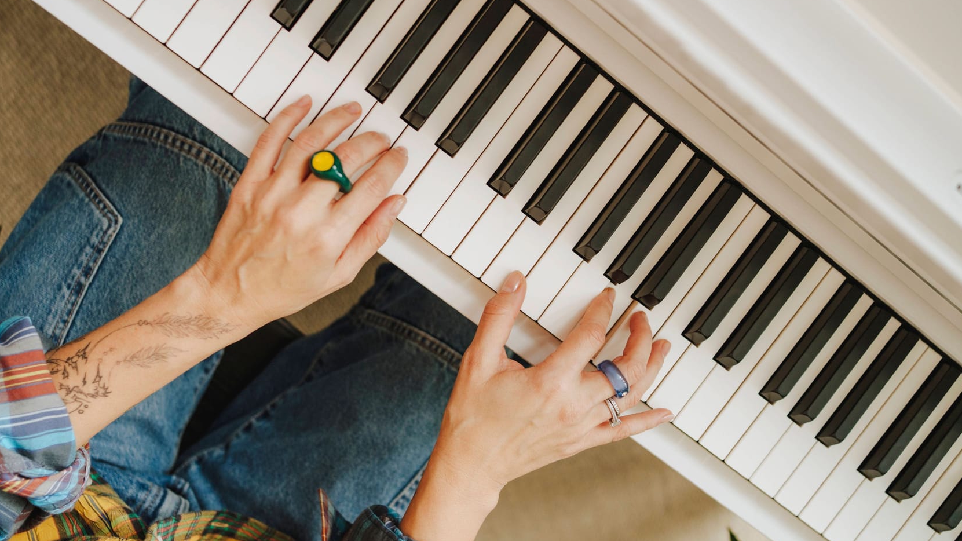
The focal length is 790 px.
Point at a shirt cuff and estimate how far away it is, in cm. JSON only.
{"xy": [16, 422], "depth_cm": 44.6}
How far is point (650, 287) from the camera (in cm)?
49.1
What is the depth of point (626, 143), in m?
0.48
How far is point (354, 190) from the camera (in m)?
0.47
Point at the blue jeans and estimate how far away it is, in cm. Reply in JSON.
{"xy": [292, 405], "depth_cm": 64.8}
